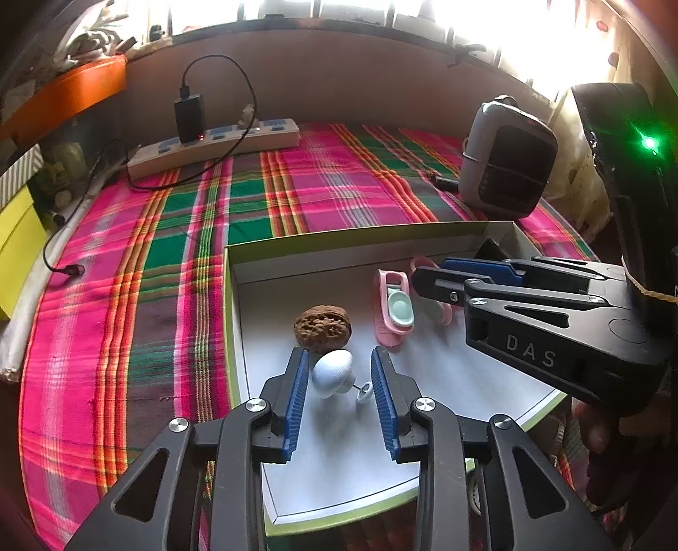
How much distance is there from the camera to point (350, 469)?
10.6 centimetres

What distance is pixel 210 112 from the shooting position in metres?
0.358

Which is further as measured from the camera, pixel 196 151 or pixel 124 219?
pixel 196 151

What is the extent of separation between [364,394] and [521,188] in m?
0.279

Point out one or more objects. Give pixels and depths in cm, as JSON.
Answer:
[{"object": "white power strip", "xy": [212, 146], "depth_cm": 28.2}, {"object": "grey heater", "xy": [509, 157], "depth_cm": 20.8}, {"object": "brown walnut", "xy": [323, 329], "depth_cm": 12.8}, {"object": "pin", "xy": [333, 372], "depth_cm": 11.3}]

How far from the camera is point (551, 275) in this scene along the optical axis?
116 mm

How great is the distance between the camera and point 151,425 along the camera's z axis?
0.339 ft

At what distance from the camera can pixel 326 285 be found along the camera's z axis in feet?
0.571

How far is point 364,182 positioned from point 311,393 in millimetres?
231

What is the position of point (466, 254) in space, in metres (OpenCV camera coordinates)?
(0.112, -0.029, 0.209)

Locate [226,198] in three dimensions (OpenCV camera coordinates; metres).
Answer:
(-0.111, -0.089, 0.231)

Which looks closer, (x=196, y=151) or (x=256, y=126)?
(x=196, y=151)

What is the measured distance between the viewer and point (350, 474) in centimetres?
10.4

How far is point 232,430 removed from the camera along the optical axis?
0.064 metres

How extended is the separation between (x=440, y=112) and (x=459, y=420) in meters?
0.598

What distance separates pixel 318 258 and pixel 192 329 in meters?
0.095

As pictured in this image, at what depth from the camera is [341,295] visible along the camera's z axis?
170mm

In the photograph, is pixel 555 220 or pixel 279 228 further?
pixel 555 220
